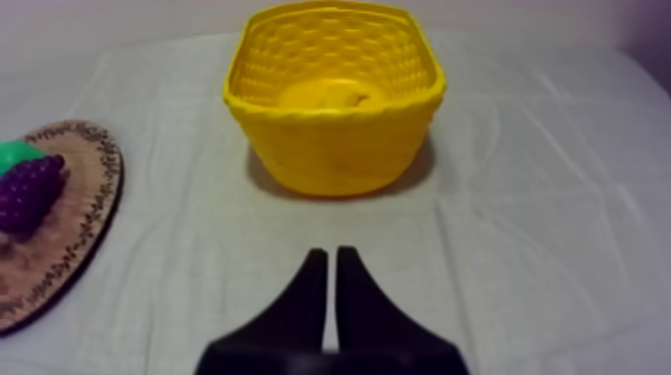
How far apart, point to point, are the banana at (325, 96) and the basket at (339, 150)?
[1] 4.3 cm
[2] 18.1 cm
[3] 2.1 cm
[4] 8.8 cm
-> [2]
Which sits closer to the camera, the basket at (339, 150) or the surface at (53, 143), in this frame?
[1] the surface at (53, 143)
[2] the basket at (339, 150)
-> [2]
How far off is the surface at (274, 257) from whoever took this picture?
[1] 30.3 cm
[2] 17.4 cm
[3] 52.6 cm
-> [1]
Answer this for the image: the surface at (541, 229) closer to the camera than the surface at (54, 336)?
[1] No
[2] Yes
-> [1]
depth from camera for the banana at (325, 96)
[1] 5.5 cm
[2] 45.1 cm
[3] 11.1 cm
[4] 22.4 cm
-> [2]
